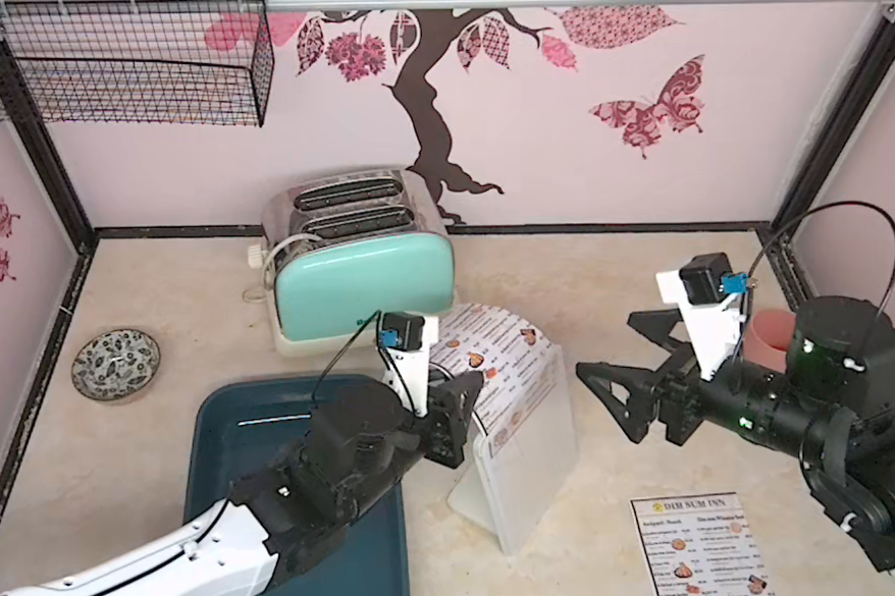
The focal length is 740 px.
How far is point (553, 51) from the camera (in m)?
1.05
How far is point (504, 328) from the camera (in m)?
0.81
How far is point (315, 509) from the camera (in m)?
0.59
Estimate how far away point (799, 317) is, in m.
0.50
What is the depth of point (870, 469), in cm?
48.3
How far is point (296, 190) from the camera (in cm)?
103.1
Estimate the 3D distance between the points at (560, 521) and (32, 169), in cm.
91.6
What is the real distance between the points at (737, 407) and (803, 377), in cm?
6.4
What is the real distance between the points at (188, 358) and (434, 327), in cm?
53.8
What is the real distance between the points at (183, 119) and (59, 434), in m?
0.46
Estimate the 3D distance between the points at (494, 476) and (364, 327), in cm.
32.1
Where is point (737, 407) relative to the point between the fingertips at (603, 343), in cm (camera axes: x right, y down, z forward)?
7.5, 4.2, -10.1
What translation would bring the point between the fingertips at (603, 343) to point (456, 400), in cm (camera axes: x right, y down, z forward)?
-13.1, 5.5, 2.6
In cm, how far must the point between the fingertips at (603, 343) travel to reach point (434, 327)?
15.2
